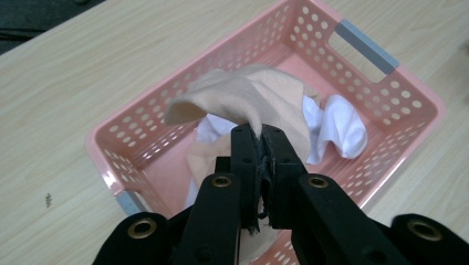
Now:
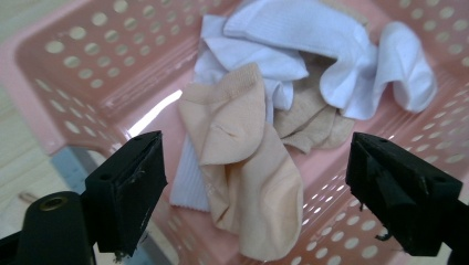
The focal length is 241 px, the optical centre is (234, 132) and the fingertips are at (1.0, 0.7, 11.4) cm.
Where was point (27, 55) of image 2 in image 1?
[100, 137]
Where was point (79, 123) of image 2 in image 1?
[126, 174]
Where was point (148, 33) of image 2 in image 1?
[166, 111]
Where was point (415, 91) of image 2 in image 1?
[351, 143]
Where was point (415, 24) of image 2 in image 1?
[350, 96]
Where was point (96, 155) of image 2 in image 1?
[138, 194]
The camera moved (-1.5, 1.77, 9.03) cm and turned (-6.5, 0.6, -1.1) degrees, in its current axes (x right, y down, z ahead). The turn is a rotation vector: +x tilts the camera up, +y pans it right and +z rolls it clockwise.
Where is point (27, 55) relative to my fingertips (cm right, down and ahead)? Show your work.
Match in image 1: (100, 137)
Lens distortion: small
With the camera's turn undone = (100, 137) rotated by (6.5, -0.6, 1.1) degrees = (96, 107)
Shift in x = 96 − 27 = 69 px
Pixels from centre = 96 − 234 = -138 px
Depth = (focal length × move right − pixels from centre × move ahead) / shift = (241 × (-1.5) − (-138) × 9.03) / 69 = (-361.5 − (-1246.14)) / 69 = 884.64 / 69 = 12.8 cm
Right of the camera = (x − centre x) × depth / focal length = (27 − 234) × 12.8 / 241 = -11.0 cm
Down from the camera = (y − centre y) × depth / focal length = (55 − 132) × 12.8 / 241 = -4.1 cm
Offset = (right, down, depth) − fingertips = (-11.0, -4.1, 12.8) − (1.0, 0.7, 11.4) = (-12.0, -4.8, 1.4) cm
Would closing now pinch that exact spot? no
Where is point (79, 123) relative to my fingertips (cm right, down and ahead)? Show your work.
Match in image 1: (126, 174)
Lens distortion: small
With the camera's turn undone = (126, 174) rotated by (6.5, -0.6, 1.1) degrees = (124, 144)
Shift in x = 124 − 79 = 45 px
Pixels from centre = 124 − 234 = -110 px
Depth = (focal length × move right − pixels from centre × move ahead) / shift = (241 × (-1.5) − (-110) × 9.03) / 45 = (-361.5 − (-993.3)) / 45 = 631.8 / 45 = 14.0 cm
Right of the camera = (x − centre x) × depth / focal length = (79 − 234) × 14.0 / 241 = -9.0 cm
Down from the camera = (y − centre y) × depth / focal length = (123 − 132) × 14.0 / 241 = -0.5 cm
Offset = (right, down, depth) − fingertips = (-9.0, -0.5, 14.0) − (1.0, 0.7, 11.4) = (-10.0, -1.2, 2.6) cm
Would closing now pinch that exact spot? no
